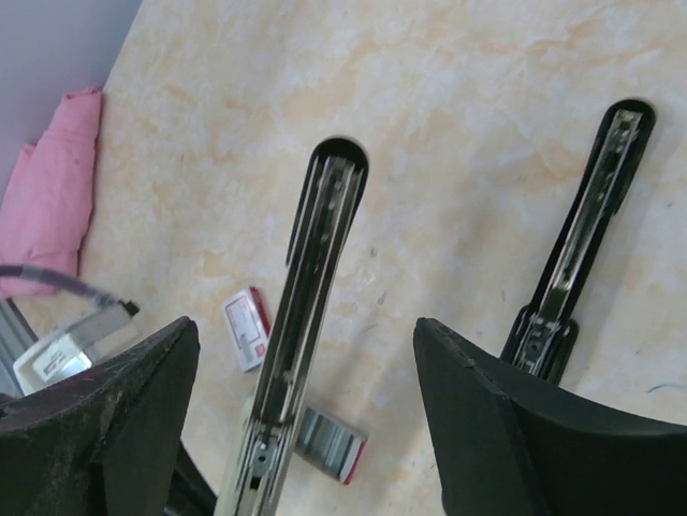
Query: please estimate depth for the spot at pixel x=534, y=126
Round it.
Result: That's 33 centimeters.
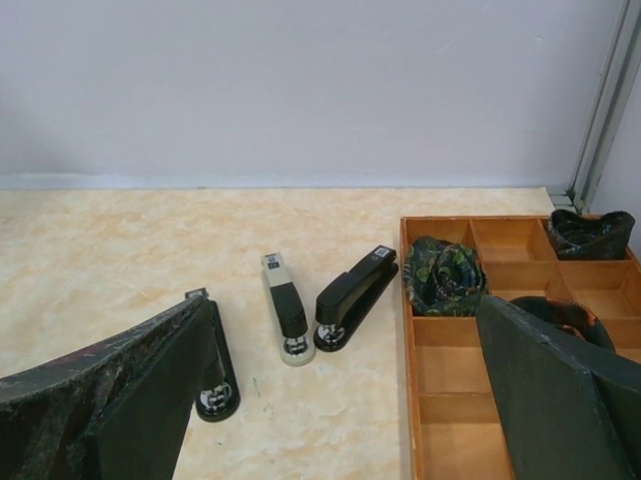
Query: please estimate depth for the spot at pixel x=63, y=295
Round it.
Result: That's 59 centimeters.
